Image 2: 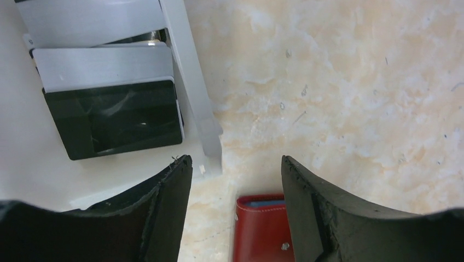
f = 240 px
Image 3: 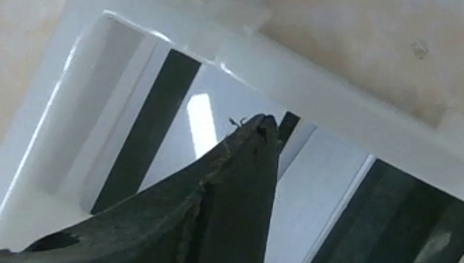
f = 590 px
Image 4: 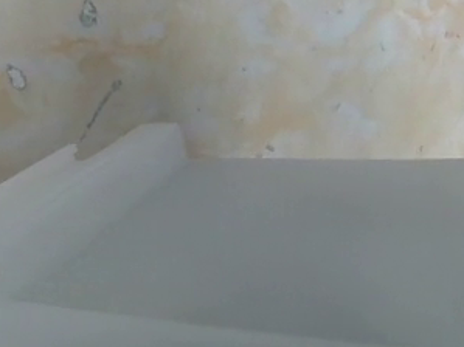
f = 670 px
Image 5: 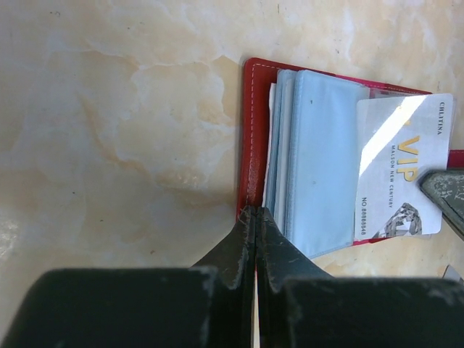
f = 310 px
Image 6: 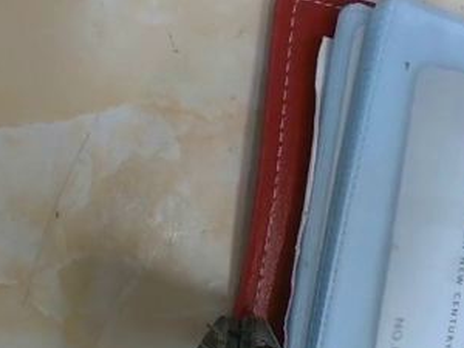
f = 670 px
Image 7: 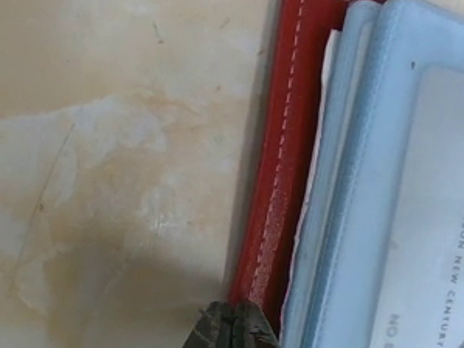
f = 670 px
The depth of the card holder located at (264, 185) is 0.148 m.
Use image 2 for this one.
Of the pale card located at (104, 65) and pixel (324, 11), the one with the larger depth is pixel (324, 11).
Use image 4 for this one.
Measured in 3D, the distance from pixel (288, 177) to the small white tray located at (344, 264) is 0.040 m.
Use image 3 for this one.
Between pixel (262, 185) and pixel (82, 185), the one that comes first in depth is pixel (262, 185).
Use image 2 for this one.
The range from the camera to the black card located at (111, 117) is 0.174 m.
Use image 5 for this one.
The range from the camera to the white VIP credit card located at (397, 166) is 0.174 m.
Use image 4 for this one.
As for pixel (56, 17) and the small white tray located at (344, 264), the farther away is pixel (56, 17).
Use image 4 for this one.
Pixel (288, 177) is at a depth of 0.137 m.
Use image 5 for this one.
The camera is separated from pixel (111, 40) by 0.115 m.
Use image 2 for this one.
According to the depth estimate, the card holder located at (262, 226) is 0.227 m from the camera.
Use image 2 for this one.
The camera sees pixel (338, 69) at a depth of 0.223 m.
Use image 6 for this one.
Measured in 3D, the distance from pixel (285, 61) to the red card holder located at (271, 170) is 0.023 m.
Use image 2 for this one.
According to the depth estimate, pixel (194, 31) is 0.186 m from the camera.
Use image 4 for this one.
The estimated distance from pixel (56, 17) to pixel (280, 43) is 0.068 m.
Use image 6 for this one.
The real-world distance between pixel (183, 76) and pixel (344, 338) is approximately 0.068 m.
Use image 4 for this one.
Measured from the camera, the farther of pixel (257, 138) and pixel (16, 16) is pixel (257, 138).
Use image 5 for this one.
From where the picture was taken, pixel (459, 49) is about 0.239 m away.
